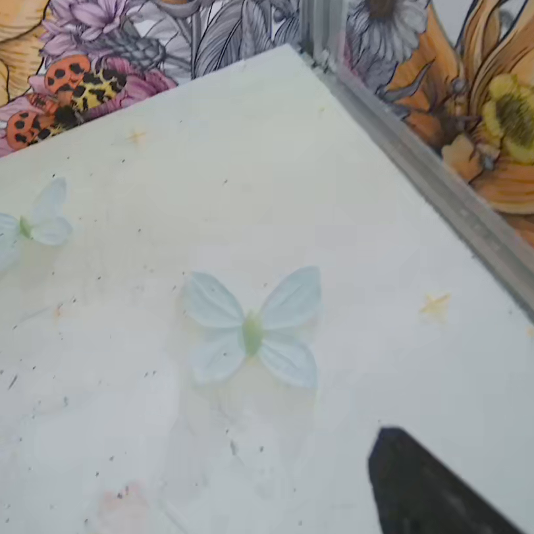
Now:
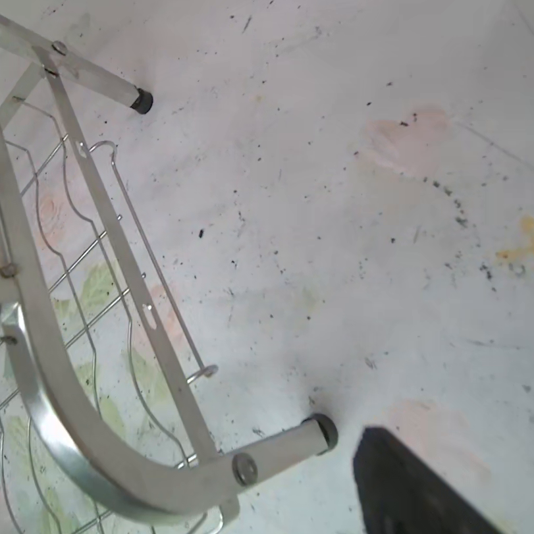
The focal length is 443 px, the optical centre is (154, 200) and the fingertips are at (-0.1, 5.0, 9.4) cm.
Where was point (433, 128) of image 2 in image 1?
[138, 502]
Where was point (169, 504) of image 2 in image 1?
out of view
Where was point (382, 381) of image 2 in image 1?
out of view
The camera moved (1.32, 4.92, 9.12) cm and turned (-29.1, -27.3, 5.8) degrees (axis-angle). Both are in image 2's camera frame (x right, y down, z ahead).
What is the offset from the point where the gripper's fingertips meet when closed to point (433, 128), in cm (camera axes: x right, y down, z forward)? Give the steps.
In image 1: (138, 502)
Lens distortion: small, but non-square pixels can throw off triangulation
Depth by eye ≈ 20.5 cm
Right of the camera = (x − centre x) × depth / focal length = (433 − 154) × 20.5 / 443 = 12.9 cm
Down from the camera = (y − centre y) × depth / focal length = (128 − 200) × 20.5 / 443 = -3.3 cm
Offset = (right, down, depth) − fingertips = (12.9, -3.3, 20.5) − (-0.1, 5.0, 9.4) = (13.0, -8.3, 11.1) cm
Would the fingertips close on that exact spot? no
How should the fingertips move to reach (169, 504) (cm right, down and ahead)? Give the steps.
In image 1: out of view, so can't triangulate
Depth by eye ≈ 12.7 cm
Right of the camera ≈ 0.4 cm
Down from the camera ≈ 8.1 cm
Offset = (right, down, depth) − fingertips = (0.4, 8.1, 12.7) − (-0.1, 5.0, 9.4) = (0.5, 3.1, 3.3) cm
Would the fingertips close on that exact spot? no
